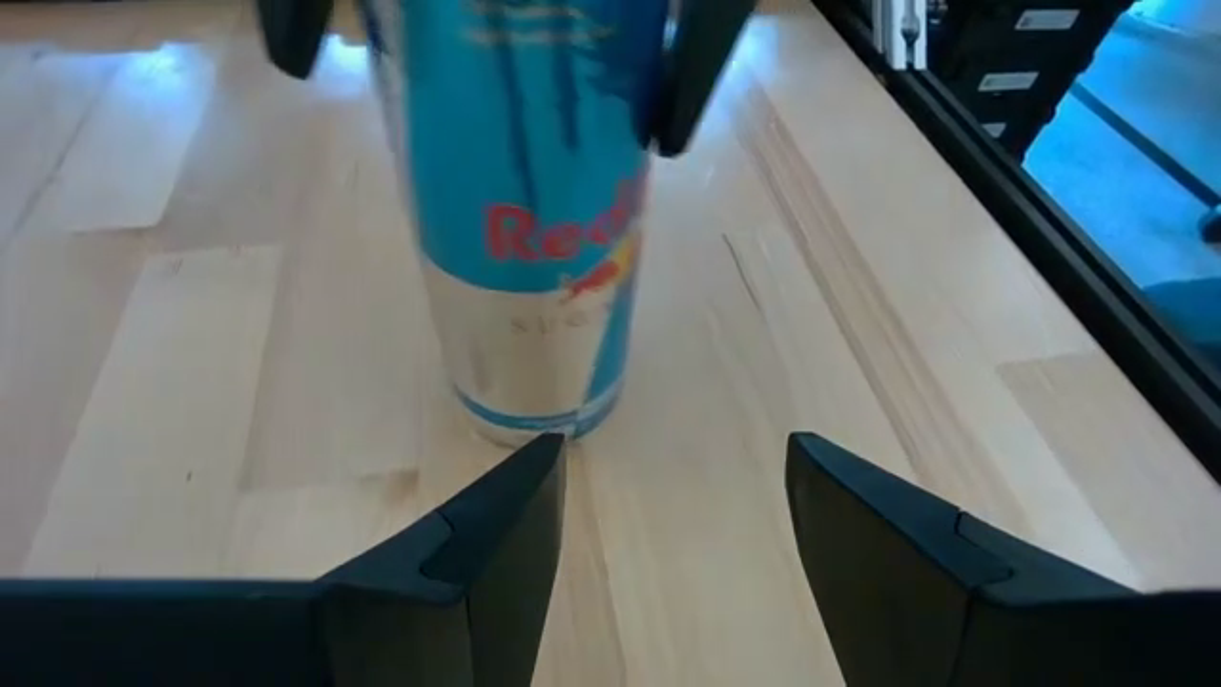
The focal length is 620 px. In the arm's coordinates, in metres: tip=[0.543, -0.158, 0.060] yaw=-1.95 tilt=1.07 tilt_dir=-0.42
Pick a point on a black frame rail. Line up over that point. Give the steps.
Black frame rail: pixel (1168, 371)
Where the gripper would land: (641, 583)
Gap right in the image ≈ 0.177 m
Gap up in the image ≈ 0.071 m
Image right, in the arm's axes = (cos(yaw), sin(yaw)) = (cos(-1.95), sin(-1.95)) = (-0.370, -0.929)
Image up, in the arm's axes = (-sin(yaw), cos(yaw)) = (0.929, -0.370)
Move = gap right × image right + gap up × image up = 0.177 × (-0.370, -0.929) + 0.071 × (0.929, -0.370) = (0.000, -0.191) m
Goal = tip + move = (0.543, -0.158) + (0.000, -0.191) = (0.543, -0.349) m
Length of the move = √(0.000² + (-0.191)²) = 0.191 m
Lined up before moving (within 0.02 m)? 0.191 ≥ 0.02, so no
